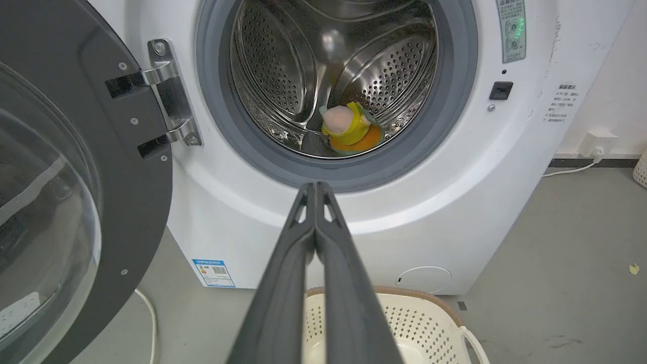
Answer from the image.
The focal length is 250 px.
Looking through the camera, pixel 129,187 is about 29 centimetres away.
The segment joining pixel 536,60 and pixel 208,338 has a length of 73 centimetres.
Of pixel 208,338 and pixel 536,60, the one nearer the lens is pixel 536,60.
